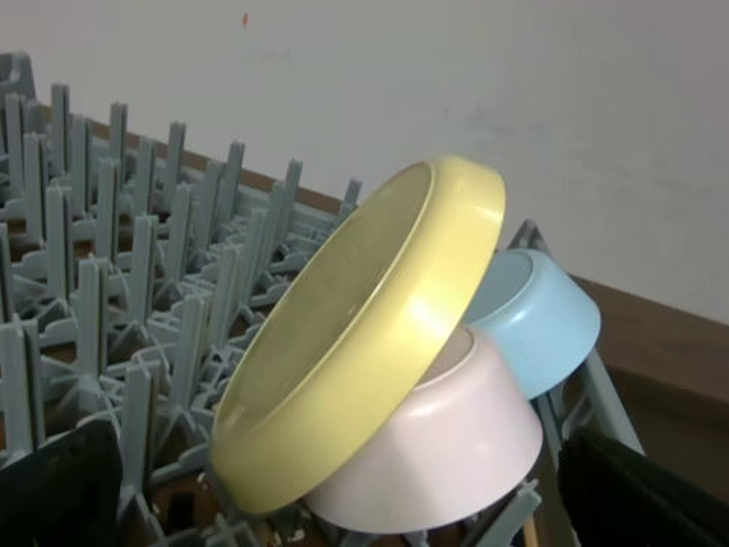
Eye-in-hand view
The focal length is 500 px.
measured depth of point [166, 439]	255 mm
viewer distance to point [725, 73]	517 mm
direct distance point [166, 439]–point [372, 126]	425 mm
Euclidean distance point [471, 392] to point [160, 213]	353 mm
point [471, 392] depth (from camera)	198 mm
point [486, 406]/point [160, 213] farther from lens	point [160, 213]
